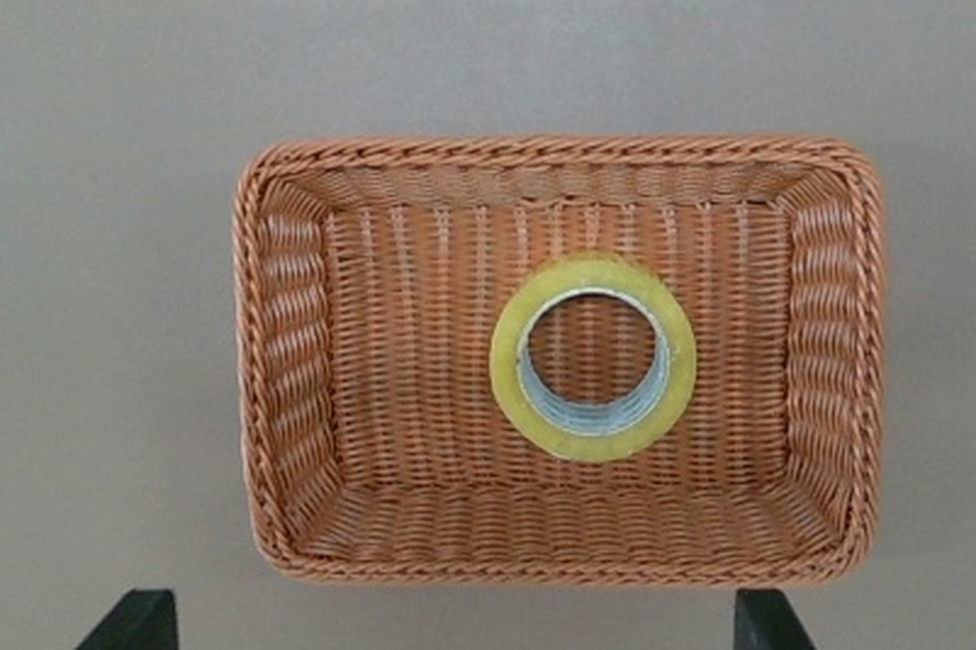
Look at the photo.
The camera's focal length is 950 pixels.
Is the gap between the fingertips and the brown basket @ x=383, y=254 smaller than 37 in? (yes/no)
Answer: yes
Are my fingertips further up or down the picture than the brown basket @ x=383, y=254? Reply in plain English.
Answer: In the picture, the fingertips appear further down.
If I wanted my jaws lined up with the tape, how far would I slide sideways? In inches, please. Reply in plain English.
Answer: Lining my fingers up with the tape takes a sideways move of 1.9 in to the right.
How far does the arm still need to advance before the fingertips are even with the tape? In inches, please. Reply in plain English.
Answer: Along the tool axis, the tape sits beyond the tool tip by 13.7 in.
